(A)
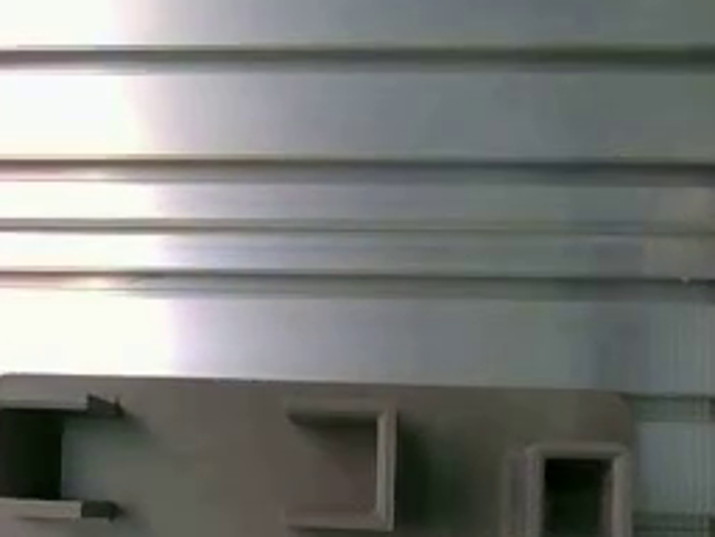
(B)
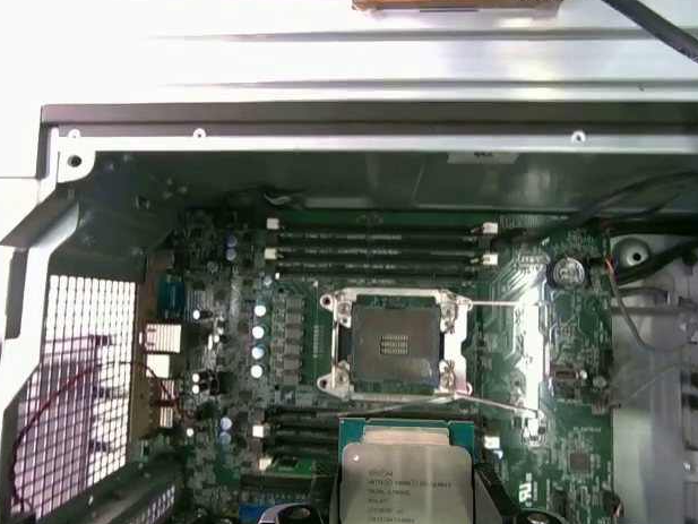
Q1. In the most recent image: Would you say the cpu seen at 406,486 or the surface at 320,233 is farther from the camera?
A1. The surface at 320,233

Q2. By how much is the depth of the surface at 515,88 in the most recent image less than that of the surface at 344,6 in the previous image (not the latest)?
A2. 6.7 centimetres

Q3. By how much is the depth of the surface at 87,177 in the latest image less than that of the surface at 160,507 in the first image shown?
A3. 18.2 centimetres

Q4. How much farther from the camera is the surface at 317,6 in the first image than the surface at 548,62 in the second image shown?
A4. 6.6 centimetres

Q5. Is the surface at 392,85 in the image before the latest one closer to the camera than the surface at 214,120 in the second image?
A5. No

